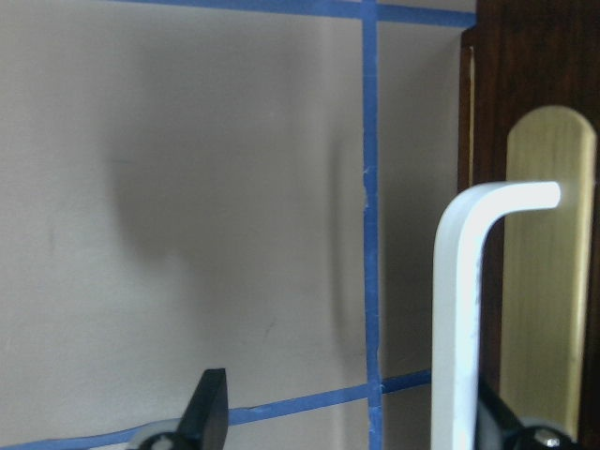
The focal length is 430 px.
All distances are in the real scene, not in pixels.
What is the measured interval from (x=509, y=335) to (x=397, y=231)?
0.118 meters

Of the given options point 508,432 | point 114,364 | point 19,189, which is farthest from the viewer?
point 114,364

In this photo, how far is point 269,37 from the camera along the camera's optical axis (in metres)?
0.247

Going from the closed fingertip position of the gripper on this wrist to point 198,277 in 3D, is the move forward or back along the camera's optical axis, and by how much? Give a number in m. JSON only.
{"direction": "forward", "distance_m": 0.091}

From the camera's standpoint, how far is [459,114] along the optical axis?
28.7 centimetres

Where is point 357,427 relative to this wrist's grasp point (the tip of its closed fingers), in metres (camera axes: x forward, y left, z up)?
(0.134, -0.025, -0.078)

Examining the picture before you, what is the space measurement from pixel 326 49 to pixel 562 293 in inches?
7.17

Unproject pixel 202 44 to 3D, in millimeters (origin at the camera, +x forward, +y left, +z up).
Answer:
(237, 54, 99)

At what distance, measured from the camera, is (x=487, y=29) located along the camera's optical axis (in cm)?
25.4

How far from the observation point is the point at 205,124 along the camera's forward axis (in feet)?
0.796

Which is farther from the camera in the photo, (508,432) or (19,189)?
(19,189)

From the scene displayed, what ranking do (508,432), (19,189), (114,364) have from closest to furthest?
(508,432) → (19,189) → (114,364)

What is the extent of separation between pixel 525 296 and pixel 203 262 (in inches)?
6.53

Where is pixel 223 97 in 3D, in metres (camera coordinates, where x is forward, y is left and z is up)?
(0.244, 0.044, 0.073)

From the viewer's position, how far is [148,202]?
0.239 meters

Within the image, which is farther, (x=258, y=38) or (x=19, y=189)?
(x=258, y=38)

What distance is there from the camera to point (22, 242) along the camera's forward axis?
8.79 inches

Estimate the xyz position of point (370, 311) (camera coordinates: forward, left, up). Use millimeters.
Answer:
(287, -45, -56)

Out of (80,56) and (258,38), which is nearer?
(80,56)

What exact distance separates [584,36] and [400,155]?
0.377 feet

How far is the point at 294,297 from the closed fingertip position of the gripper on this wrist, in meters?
0.112

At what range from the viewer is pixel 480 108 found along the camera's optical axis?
10.37 inches

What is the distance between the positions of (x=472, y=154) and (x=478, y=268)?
0.497 feet

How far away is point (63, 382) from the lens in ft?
0.779

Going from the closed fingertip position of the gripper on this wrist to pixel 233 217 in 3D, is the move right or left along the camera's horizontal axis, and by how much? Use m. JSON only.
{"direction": "left", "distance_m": 0.052}

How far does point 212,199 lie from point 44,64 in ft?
0.349

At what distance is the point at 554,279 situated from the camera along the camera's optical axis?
0.159 meters
